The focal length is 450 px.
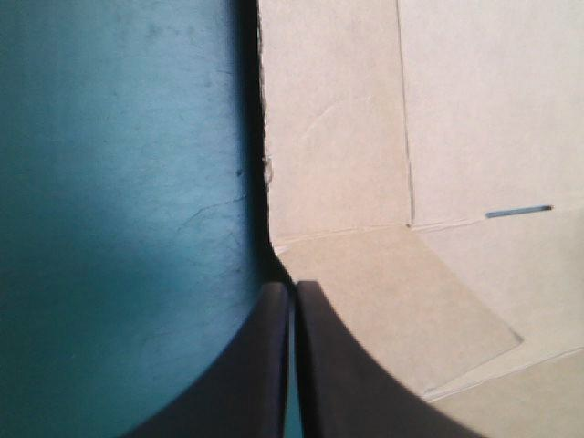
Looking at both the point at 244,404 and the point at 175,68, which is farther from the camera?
the point at 175,68

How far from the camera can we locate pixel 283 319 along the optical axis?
0.096 m

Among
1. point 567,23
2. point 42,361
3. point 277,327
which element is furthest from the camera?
point 567,23

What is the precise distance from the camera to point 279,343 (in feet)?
0.283

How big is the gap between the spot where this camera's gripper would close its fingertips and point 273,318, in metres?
0.026

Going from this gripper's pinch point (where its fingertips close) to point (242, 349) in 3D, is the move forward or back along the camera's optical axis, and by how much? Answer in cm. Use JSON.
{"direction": "back", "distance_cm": 3.7}

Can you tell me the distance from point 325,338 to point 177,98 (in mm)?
169

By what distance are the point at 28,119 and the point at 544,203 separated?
12.20 inches

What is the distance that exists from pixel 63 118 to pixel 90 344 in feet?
0.334

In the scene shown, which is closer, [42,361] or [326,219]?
[42,361]

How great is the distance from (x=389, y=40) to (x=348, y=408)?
0.243 metres

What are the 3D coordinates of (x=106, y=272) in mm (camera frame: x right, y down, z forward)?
(-83, 35, 206)

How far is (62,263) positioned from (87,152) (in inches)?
1.98

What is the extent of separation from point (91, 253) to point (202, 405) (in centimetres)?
15.8

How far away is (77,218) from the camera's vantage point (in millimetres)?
203

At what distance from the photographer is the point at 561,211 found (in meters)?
0.316

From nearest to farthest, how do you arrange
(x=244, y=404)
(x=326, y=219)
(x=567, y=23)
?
(x=244, y=404), (x=326, y=219), (x=567, y=23)

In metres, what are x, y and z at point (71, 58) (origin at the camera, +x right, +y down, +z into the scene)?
(-0.099, -0.063, 0.208)

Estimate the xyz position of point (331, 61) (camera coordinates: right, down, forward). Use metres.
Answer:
(0.024, -0.075, 0.253)

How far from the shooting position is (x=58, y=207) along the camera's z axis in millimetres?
201

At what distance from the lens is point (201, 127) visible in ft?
0.745

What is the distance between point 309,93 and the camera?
0.244 meters

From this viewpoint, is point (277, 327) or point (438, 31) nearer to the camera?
point (277, 327)

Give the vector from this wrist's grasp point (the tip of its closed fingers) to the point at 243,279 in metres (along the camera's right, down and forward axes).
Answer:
(-0.025, 0.011, 0.111)

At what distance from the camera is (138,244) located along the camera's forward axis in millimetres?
212

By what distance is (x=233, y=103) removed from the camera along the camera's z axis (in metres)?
0.234

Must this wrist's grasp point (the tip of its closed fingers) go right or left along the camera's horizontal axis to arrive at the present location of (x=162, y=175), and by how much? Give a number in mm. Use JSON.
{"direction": "left", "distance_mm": 62}
